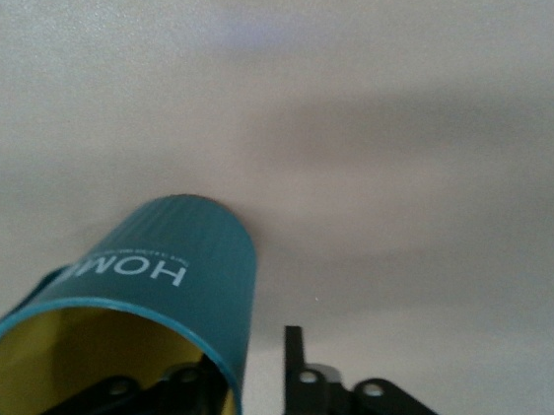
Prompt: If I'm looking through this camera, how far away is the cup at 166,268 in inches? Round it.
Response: 5 in

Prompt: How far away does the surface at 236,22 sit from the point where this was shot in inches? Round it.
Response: 7 in

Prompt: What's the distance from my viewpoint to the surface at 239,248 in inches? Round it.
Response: 7 in

